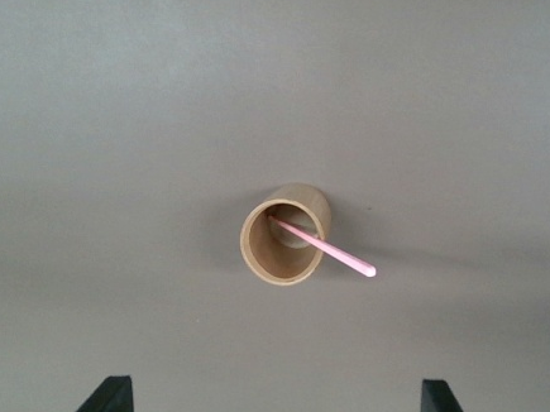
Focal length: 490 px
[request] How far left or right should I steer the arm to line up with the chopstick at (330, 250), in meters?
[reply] Right: 0.03 meters.
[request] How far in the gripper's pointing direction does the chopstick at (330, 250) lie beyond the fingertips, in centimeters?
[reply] 27 centimeters.
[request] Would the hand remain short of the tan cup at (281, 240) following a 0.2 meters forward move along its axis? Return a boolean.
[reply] True
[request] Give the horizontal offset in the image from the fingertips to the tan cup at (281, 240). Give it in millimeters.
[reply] Left: 24 millimeters.
